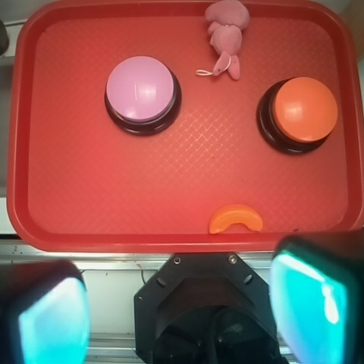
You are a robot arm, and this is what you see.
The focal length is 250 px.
Query: I'd like the distance from the camera to point [143, 52]. Report lengths in cm. Just the number.
Result: 29.6
Query: How far does the red tray at [179, 212] lie from the point of view of this shot, in cm? Just the number.
Result: 28.2
Query: Depth difference? point [293, 26] vs. the pink button at [141, 90]. Report lengths in cm. Just the number.
Result: 4.4
Query: Distance of point [96, 185] from the lens, in cm? Just the number.
Result: 28.4
Query: For this image, is the pink plush toy at [225, 34] less than 10 centimeters away from the camera? (Y/N)
Result: N
